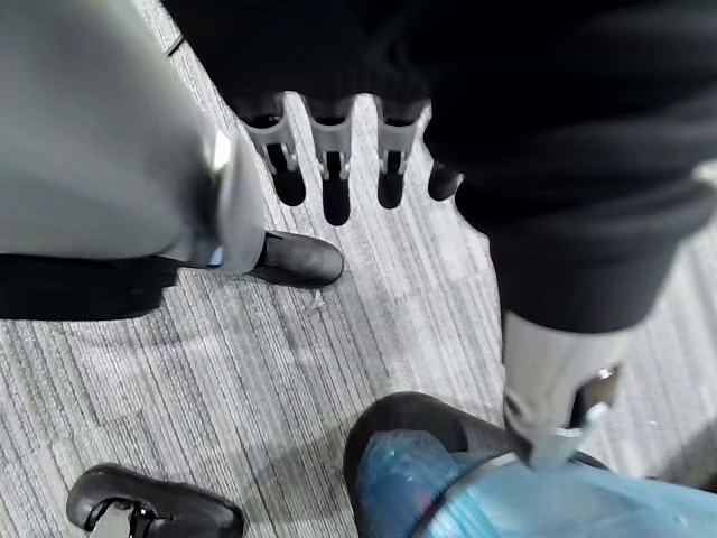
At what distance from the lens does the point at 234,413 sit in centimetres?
43.2

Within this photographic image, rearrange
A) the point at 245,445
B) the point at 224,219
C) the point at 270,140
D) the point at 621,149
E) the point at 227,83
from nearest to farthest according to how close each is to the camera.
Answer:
the point at 621,149, the point at 227,83, the point at 270,140, the point at 224,219, the point at 245,445

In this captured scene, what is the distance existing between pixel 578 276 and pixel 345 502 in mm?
496

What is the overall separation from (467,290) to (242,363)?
332 mm

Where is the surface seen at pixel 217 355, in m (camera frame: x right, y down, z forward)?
(-0.196, 0.097, 0.435)

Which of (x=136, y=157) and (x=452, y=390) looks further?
(x=452, y=390)

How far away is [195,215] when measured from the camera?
0.183m

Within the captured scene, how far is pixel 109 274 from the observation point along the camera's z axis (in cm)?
16.7

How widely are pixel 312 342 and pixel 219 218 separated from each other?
278 mm

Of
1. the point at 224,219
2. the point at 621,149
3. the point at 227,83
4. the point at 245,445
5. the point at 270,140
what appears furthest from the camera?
the point at 245,445

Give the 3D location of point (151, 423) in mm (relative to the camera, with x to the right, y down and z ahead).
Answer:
(-268, 175, 415)

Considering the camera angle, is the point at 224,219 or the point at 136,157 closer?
the point at 136,157

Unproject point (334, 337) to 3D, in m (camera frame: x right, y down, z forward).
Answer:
(-0.048, 0.079, 0.461)

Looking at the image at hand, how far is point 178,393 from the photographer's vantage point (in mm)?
423

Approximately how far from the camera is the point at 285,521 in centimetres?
43.1

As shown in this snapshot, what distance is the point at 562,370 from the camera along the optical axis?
63mm

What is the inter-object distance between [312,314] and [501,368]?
29.0 centimetres

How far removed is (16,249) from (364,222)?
1.275ft

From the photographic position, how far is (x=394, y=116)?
116 millimetres

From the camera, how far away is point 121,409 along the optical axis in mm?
411

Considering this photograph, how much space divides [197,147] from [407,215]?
0.356 metres

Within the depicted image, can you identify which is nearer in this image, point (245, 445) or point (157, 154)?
point (157, 154)

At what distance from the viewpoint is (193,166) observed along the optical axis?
0.171m
